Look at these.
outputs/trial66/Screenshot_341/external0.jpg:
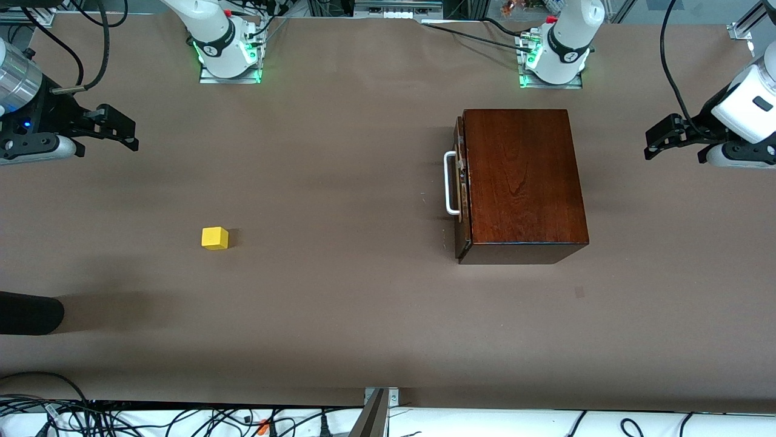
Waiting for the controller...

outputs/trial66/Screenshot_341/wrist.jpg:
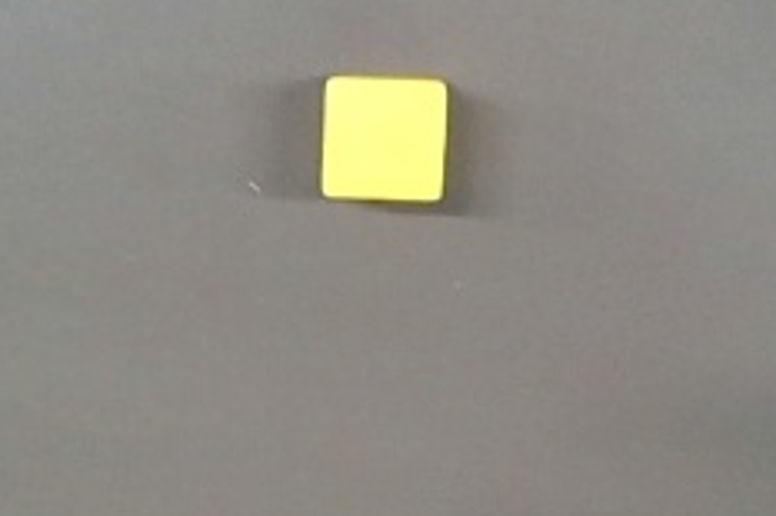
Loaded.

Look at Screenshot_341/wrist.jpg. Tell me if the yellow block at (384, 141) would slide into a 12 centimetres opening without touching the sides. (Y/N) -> Y.
